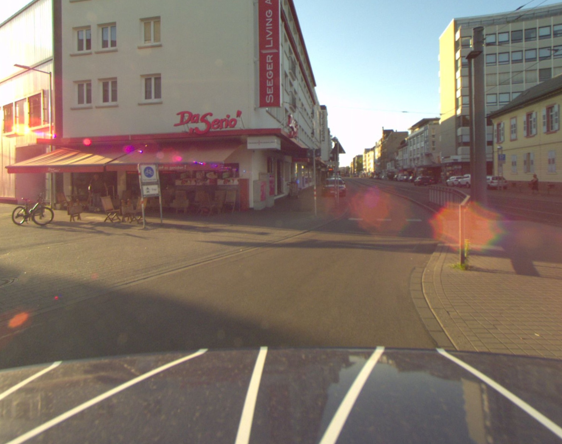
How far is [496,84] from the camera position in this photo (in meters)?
54.2

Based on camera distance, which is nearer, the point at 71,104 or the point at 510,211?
the point at 510,211

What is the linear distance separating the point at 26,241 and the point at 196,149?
7330mm

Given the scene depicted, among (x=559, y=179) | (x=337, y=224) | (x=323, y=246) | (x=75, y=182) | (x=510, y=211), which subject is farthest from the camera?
(x=559, y=179)

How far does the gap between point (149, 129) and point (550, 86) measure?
3875 cm

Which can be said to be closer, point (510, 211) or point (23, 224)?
point (23, 224)

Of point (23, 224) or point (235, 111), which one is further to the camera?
point (235, 111)

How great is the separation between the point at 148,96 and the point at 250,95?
213 inches

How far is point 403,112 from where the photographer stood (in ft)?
75.3

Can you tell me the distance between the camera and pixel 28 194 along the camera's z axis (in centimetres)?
2121

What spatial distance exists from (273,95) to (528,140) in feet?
110

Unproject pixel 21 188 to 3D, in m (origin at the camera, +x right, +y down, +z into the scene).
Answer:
(-16.39, -2.11, 20.68)

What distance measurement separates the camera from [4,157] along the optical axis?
832 inches

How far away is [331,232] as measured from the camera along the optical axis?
35.0 ft

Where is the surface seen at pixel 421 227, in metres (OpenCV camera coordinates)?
(4.55, 0.12, 11.69)

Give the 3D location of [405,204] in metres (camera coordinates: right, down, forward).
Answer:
(6.93, -1.04, 19.82)

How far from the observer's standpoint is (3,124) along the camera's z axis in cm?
2090

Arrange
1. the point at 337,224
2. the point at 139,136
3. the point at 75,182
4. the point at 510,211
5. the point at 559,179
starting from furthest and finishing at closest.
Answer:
the point at 559,179 → the point at 75,182 → the point at 139,136 → the point at 510,211 → the point at 337,224

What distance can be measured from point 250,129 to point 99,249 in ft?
29.0

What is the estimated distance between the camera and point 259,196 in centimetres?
1586

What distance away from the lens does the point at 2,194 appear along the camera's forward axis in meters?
21.7

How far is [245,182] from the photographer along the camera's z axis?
15.4m

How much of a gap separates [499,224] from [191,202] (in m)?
12.0
